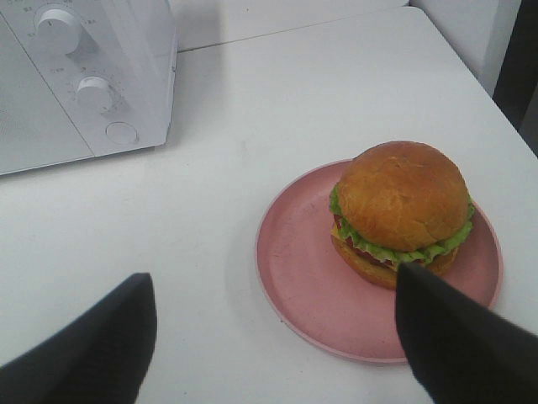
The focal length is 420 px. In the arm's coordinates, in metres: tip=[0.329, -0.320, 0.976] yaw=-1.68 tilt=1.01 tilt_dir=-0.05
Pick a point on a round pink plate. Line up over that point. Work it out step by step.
Round pink plate: at (307, 279)
Where the gripper would land: below the picture
Offset right in the picture ≈ 0.017 m
Offset up in the picture ≈ 0.117 m
Picture right, in the arm's axes = (cos(yaw), sin(yaw)) = (cos(-1.68), sin(-1.68)) = (-0.109, -0.994)
Picture up, in the arm's axes = (-sin(yaw), cos(yaw)) = (0.994, -0.109)
Move = offset right × picture right + offset up × picture up = 0.017 × (-0.109, -0.994) + 0.117 × (0.994, -0.109) = (0.114, -0.030) m
New position = tip + move = (0.329, -0.320) + (0.114, -0.030) = (0.443, -0.350) m
Distance to move = √(0.114² + (-0.030)²) = 0.118 m
Already lined up (within 0.02 m)? 0.118 ≥ 0.02, so no
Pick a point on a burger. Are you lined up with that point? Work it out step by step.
Burger: at (403, 213)
Where the gripper would land: below the picture
Offset right in the picture ≈ 0.090 m
Offset up in the picture ≈ 0.126 m
Picture right, in the arm's axes = (cos(yaw), sin(yaw)) = (cos(-1.68), sin(-1.68)) = (-0.109, -0.994)
Picture up, in the arm's axes = (-sin(yaw), cos(yaw)) = (0.994, -0.109)
Move = offset right × picture right + offset up × picture up = 0.090 × (-0.109, -0.994) + 0.126 × (0.994, -0.109) = (0.115, -0.103) m
New position = tip + move = (0.329, -0.320) + (0.115, -0.103) = (0.444, -0.423) m
Distance to move = √(0.115² + (-0.103)²) = 0.154 m
Lined up (within 0.02 m)? 0.154 ≥ 0.02, so no
